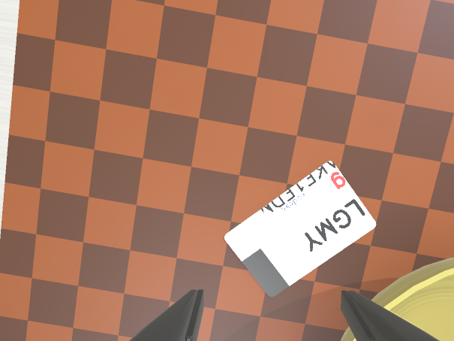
End effector frame, image vertical: up or down toward the surface at (x=411, y=0)?
up
Please give the three-axis offset from the jaws to the surface at (x=152, y=305). I need it in cm.
left: 7.2 cm; down: 6.0 cm; forward: 9.6 cm
nearest to the jaws — the card or the surface at (x=30, y=206)?
the card
how far do the fingers have to go forward to get to the surface at (x=411, y=0)
I need it in cm.
about 9.5 cm
Which way to the surface at (x=411, y=0) from the tool tip, left or right?
right
